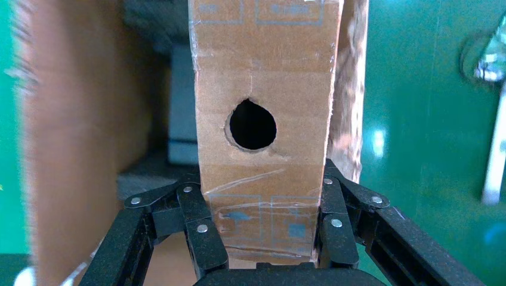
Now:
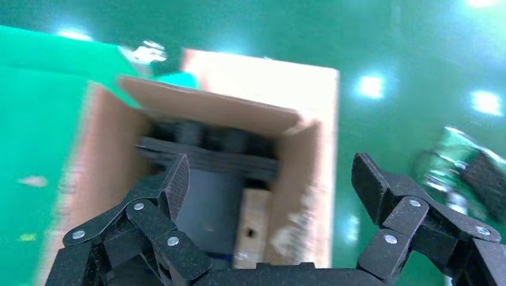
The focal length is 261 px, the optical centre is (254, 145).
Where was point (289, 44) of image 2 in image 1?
out of view
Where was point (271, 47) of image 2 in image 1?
out of view
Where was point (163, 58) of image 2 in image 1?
out of view
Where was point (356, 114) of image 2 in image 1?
out of view
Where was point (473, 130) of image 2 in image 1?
out of view
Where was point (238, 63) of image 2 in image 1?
out of view
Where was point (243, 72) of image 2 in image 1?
out of view
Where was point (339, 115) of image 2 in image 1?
out of view
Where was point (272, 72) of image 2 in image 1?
out of view
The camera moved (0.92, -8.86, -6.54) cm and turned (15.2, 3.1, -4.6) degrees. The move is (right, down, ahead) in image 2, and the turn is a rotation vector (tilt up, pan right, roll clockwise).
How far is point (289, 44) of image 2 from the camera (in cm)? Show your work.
In image 1: out of view, so can't triangulate
Depth ≈ 52.7 cm
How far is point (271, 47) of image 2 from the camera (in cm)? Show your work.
In image 1: out of view, so can't triangulate
Depth ≈ 52.2 cm
